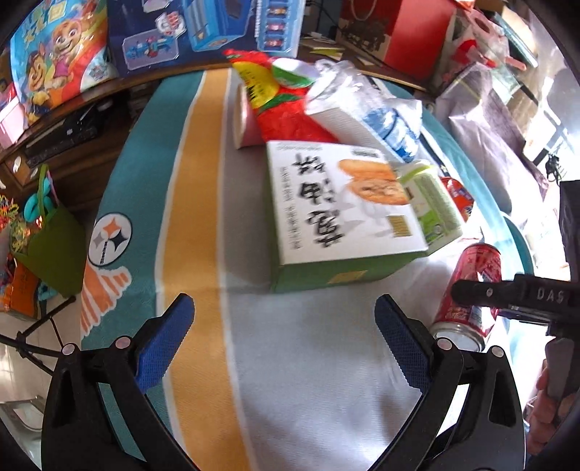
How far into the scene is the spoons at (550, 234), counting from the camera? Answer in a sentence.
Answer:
This photo doesn't show any spoons.
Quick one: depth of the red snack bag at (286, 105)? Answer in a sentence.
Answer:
That's 178 millimetres.
